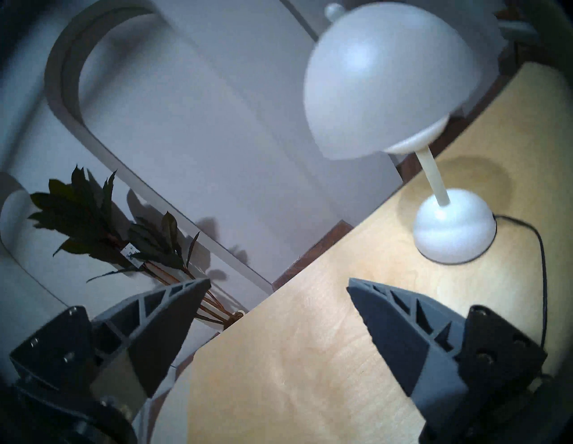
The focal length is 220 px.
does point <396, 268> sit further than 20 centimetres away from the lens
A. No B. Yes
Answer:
B. Yes
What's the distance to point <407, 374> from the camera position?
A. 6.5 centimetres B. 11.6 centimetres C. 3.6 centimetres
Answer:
A. 6.5 centimetres
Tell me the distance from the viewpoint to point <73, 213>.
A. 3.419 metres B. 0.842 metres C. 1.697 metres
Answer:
B. 0.842 metres
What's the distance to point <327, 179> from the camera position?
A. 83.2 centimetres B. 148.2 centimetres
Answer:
B. 148.2 centimetres
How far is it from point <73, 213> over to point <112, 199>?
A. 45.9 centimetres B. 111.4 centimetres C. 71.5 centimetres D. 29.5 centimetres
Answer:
D. 29.5 centimetres
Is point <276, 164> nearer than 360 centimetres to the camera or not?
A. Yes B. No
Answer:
A. Yes
